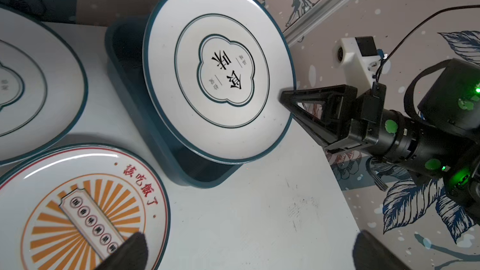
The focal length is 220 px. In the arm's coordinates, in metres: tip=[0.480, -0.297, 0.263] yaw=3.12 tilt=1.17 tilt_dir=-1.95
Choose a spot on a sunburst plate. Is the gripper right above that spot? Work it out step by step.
Sunburst plate: pixel (66, 222)
Where the gripper would land: (111, 259)
Error right in the image ≈ -0.053 m
Error up in the image ≈ 0.030 m
Image right, in the arm's axes = (cos(yaw), sin(yaw)) = (cos(3.12), sin(3.12)) = (-1.000, 0.022)
Image up, in the arm's axes = (-sin(yaw), cos(yaw)) = (-0.022, -1.000)
Move = error right × image right + error up × image up = -0.053 × (-1.000, 0.022) + 0.030 × (-0.022, -1.000) = (0.052, -0.031) m
Goal = tip + move = (0.480, -0.297) + (0.052, -0.031) = (0.532, -0.328) m
Length of the move = √(0.052² + (-0.031)²) = 0.061 m
Lined up (within 0.02 m)? 0.061 ≥ 0.02, so no
